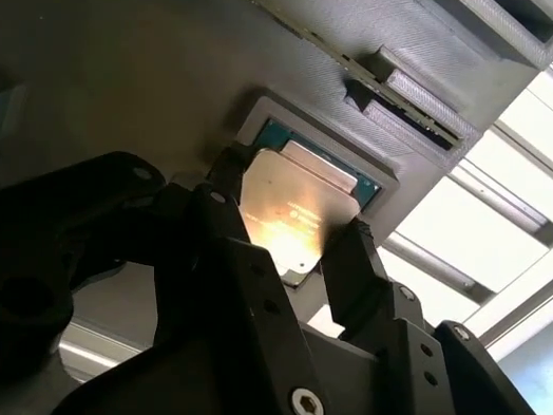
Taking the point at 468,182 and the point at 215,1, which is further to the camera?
the point at 468,182

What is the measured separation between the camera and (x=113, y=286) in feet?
0.59

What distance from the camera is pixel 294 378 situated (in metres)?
0.07

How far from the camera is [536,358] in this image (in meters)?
0.23

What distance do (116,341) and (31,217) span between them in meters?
0.15

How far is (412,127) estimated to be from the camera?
123 mm

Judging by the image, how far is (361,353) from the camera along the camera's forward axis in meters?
0.09

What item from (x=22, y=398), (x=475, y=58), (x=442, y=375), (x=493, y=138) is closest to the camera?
(x=22, y=398)

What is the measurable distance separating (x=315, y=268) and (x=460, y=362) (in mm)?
66

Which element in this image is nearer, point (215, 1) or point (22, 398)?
point (22, 398)

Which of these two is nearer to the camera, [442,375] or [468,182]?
[442,375]

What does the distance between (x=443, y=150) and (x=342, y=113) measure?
0.04m

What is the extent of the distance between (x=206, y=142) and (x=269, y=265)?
7.1 cm

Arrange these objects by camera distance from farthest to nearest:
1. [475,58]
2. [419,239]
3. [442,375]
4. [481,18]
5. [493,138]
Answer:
[419,239] → [493,138] → [475,58] → [481,18] → [442,375]

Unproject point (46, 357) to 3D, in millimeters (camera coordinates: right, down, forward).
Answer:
(-36, 23, 64)

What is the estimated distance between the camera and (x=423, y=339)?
95 millimetres

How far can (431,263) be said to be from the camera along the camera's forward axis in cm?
18.6

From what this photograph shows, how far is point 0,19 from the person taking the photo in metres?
0.13

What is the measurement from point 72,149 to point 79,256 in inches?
2.90

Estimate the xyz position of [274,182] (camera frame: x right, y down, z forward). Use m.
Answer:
(-0.001, -0.008, 0.139)

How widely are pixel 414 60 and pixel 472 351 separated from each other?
0.294 feet

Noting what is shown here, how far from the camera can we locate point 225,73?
13.7cm

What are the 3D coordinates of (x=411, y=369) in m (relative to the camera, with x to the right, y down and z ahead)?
(0.027, 0.032, 0.083)
